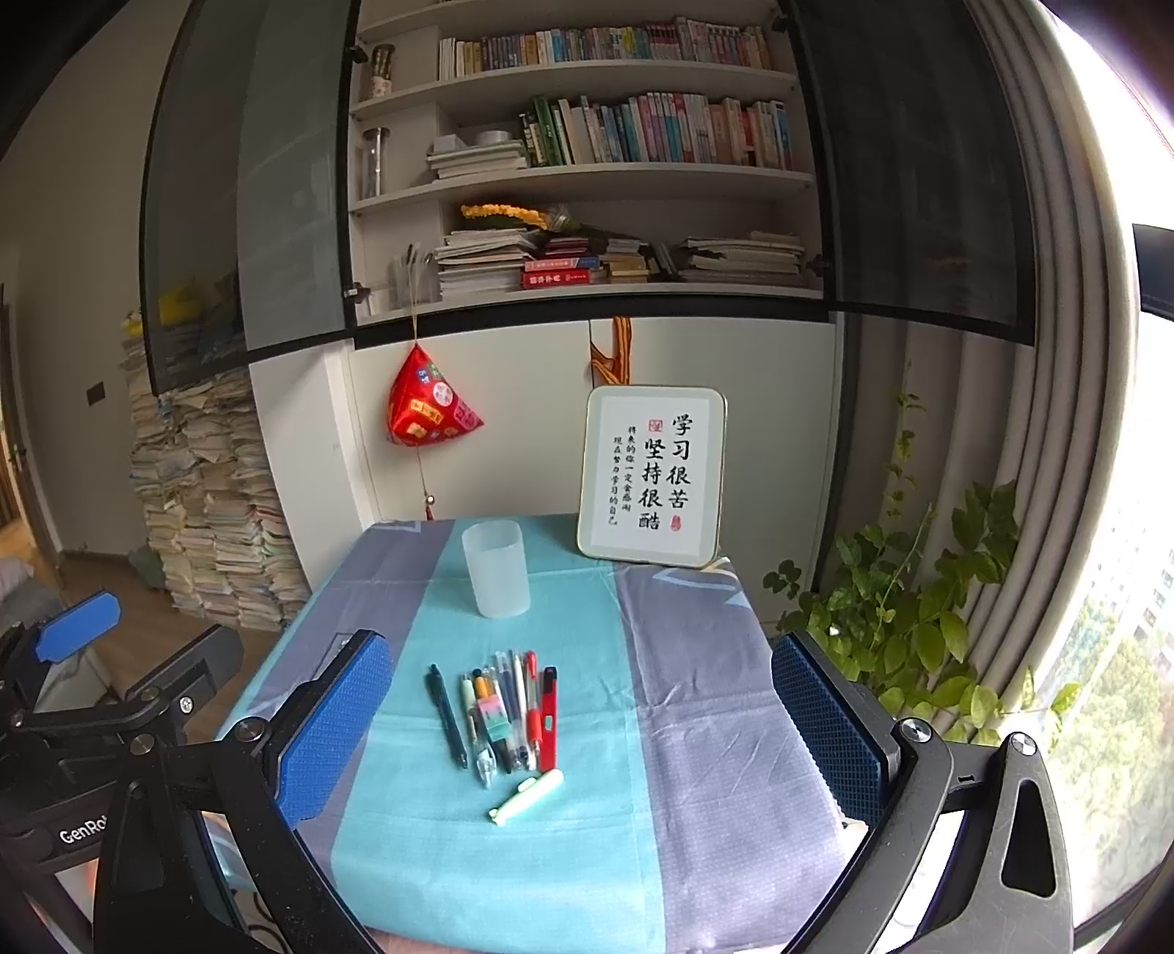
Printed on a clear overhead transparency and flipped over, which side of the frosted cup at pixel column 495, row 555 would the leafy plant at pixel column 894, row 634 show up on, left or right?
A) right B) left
B) left
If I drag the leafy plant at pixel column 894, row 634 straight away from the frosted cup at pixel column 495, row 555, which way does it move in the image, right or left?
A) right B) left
A) right
